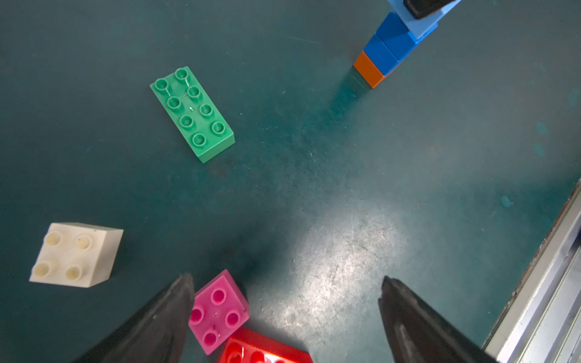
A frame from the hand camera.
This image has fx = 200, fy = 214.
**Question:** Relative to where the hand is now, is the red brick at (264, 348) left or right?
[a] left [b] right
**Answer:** a

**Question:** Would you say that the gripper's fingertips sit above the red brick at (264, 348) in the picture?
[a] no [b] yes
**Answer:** b

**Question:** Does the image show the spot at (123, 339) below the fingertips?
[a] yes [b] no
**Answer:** a

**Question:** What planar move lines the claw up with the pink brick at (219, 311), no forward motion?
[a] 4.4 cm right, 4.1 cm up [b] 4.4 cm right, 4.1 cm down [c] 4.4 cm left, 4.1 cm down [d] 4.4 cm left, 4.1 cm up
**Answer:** c

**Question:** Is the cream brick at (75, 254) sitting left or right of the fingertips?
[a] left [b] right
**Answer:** a

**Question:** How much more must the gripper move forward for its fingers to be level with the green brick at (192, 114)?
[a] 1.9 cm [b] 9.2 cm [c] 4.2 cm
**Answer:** b

